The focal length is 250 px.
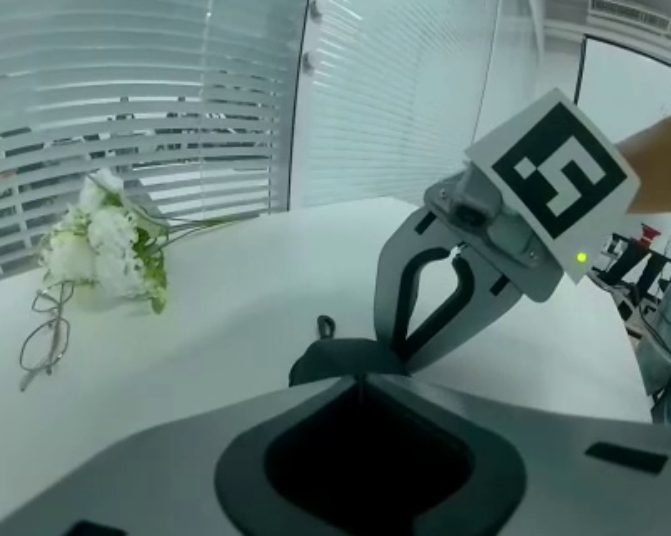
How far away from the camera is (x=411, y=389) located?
8.7cm

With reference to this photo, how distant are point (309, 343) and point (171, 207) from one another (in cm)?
28.8

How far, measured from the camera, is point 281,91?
36.8cm

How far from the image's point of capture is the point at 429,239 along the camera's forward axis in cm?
15.1

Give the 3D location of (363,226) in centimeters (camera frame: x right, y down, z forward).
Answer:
(4.8, -7.4, 43.9)

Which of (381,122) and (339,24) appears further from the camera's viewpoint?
(381,122)

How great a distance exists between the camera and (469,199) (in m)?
0.12

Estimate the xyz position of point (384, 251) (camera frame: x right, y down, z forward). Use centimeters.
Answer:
(3.2, -1.1, 16.4)

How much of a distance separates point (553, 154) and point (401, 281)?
0.11m

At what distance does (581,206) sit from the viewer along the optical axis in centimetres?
8.6

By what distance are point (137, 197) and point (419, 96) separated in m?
0.75

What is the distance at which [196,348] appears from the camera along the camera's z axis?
172mm

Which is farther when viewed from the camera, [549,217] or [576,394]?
[576,394]

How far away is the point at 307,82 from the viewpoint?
38.0 cm

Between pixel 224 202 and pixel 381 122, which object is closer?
pixel 224 202

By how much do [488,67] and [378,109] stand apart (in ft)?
3.08

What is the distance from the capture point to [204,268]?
0.860 feet

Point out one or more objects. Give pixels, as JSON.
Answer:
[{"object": "glasses case", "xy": [326, 363]}]
